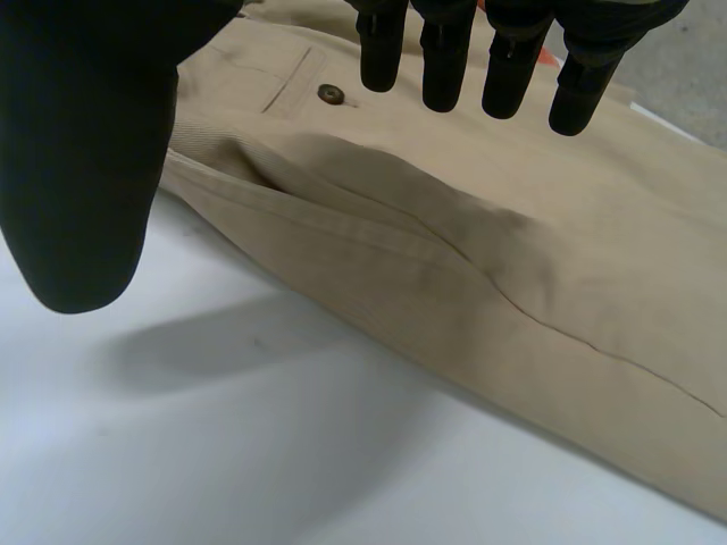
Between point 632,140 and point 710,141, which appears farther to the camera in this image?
point 710,141

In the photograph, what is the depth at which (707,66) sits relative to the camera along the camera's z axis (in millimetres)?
572

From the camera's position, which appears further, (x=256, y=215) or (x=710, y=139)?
(x=710, y=139)

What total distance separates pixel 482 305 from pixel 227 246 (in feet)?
0.327

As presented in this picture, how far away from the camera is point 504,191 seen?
0.243 metres

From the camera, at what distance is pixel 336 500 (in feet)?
0.401

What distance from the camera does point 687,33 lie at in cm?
58.1

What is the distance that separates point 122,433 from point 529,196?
0.712ft

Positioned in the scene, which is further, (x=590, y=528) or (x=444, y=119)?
(x=444, y=119)

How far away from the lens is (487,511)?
127mm

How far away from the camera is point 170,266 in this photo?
157mm

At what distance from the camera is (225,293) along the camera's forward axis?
0.155 metres

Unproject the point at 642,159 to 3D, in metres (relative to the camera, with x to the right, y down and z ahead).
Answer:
(0.194, -0.075, 0.305)

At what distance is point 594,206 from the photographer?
25.1 centimetres

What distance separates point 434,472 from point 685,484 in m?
0.091

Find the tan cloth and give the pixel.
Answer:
(477, 274)

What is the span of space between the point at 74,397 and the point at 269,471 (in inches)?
2.31

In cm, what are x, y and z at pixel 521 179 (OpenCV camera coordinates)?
(9.3, -5.1, 25.5)
